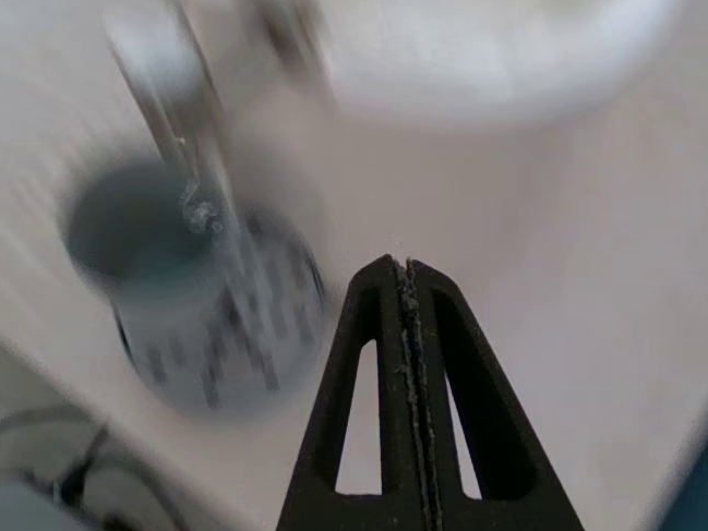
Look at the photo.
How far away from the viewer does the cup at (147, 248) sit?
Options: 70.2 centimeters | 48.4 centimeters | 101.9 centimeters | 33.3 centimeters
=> 33.3 centimeters
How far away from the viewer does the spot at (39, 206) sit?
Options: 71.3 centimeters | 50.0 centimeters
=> 50.0 centimeters
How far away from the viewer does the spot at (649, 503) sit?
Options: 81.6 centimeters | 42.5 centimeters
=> 42.5 centimeters
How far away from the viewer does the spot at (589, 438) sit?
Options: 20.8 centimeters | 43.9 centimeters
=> 43.9 centimeters
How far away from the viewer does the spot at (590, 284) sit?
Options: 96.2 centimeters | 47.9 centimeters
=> 47.9 centimeters
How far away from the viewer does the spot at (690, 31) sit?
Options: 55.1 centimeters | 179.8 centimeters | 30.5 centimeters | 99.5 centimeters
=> 55.1 centimeters
